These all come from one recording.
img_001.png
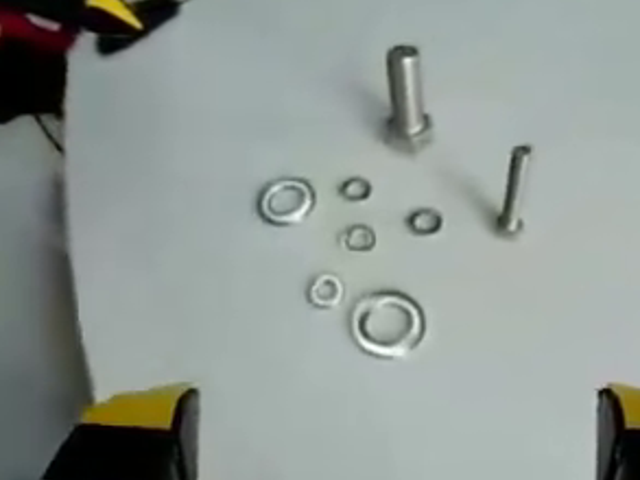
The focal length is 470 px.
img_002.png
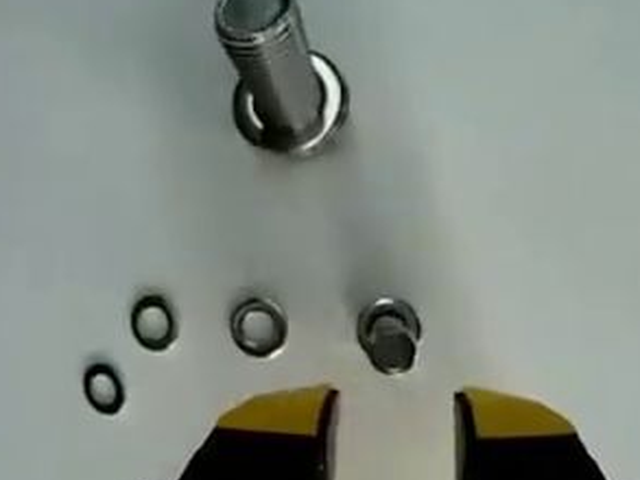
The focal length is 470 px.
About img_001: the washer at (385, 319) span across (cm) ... 4
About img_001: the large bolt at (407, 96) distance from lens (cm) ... 26
